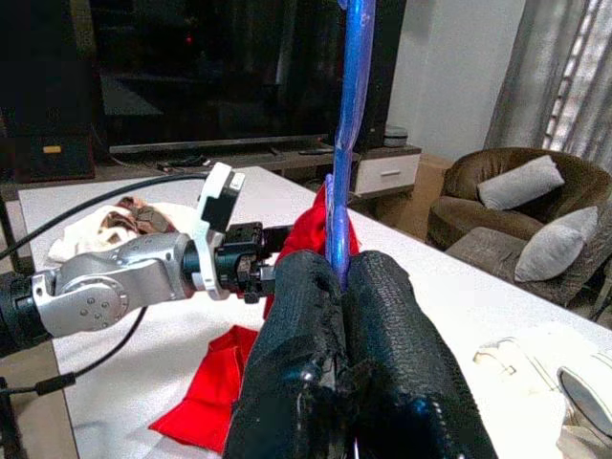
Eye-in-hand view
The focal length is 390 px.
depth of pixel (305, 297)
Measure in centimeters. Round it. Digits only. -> 7
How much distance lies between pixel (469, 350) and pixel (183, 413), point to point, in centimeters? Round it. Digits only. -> 37
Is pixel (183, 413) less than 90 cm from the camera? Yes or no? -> Yes.
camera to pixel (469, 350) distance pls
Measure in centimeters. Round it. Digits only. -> 51
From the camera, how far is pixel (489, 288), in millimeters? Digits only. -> 726
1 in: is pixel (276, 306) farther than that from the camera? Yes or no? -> Yes.
